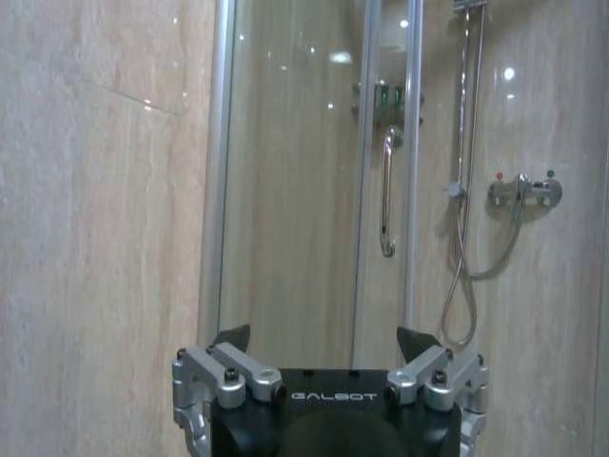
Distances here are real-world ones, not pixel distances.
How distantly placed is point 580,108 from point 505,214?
1.032 feet

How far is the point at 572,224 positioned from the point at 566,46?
0.433 m

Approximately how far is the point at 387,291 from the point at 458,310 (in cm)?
74.7

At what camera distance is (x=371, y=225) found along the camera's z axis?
496 mm

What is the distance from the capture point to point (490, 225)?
1.072 metres

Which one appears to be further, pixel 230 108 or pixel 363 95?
pixel 230 108

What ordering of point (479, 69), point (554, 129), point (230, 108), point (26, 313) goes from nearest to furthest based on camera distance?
1. point (26, 313)
2. point (230, 108)
3. point (554, 129)
4. point (479, 69)

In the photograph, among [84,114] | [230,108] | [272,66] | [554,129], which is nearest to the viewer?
[84,114]

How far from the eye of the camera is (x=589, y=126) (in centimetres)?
95.4

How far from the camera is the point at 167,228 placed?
2.073ft

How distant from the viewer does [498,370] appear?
39.97 inches

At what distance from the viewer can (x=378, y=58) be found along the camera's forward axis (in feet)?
1.673

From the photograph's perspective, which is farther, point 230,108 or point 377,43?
point 230,108

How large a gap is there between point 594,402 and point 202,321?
1.099m

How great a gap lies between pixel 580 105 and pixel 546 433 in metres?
0.769

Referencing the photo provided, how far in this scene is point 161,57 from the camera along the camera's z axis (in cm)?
61.2

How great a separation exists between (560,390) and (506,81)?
773 millimetres

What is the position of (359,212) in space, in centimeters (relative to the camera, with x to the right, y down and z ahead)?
(7.9, -1.9, 50.7)

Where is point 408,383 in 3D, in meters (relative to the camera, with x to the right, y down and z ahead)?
(0.038, 0.046, 0.121)

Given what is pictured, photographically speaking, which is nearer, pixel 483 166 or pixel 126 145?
pixel 126 145

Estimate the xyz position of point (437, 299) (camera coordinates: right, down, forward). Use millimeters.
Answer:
(467, 197, 1143)

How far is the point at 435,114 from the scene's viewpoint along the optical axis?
1.206 m

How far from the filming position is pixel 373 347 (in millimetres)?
494
